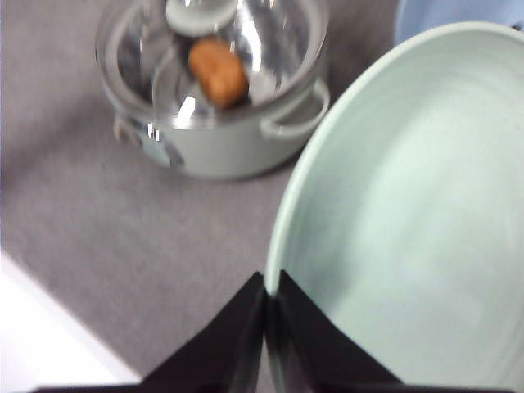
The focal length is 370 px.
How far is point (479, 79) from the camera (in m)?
0.157
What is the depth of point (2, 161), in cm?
50.2
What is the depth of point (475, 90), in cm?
16.0
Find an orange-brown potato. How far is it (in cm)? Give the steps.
Position in the image: (217, 69)
Opposite edges: (200, 82), (239, 58)
Apparent span = √((239 − 200)² + (82 − 58)²) = 46 px
Physical span ≈ 5.2 cm
Depth = focal length × physical span ÷ apparent span = 370 × 5.2 ÷ 46 = 41.8 cm
